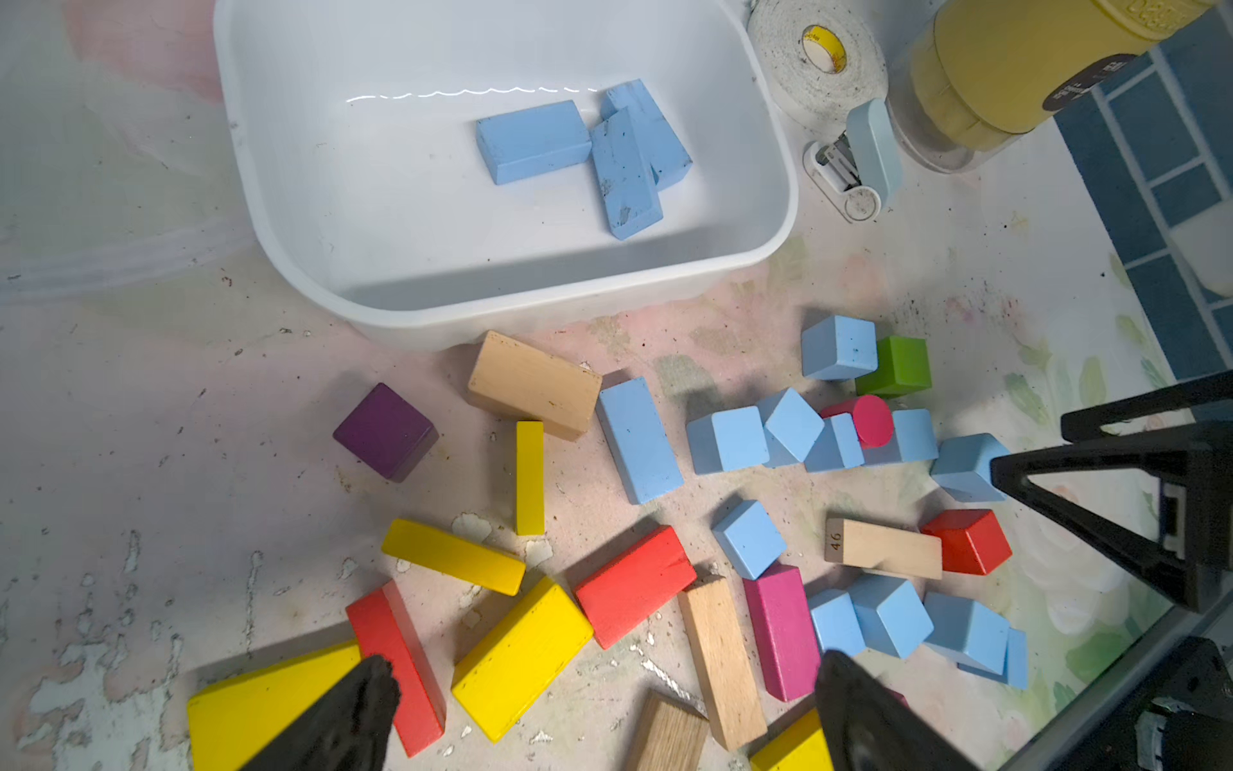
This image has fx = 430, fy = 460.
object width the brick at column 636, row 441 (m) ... 0.031
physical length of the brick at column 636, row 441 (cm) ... 6.0
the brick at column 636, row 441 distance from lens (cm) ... 22.9
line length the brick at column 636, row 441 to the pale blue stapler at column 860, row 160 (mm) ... 241
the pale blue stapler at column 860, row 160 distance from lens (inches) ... 11.4
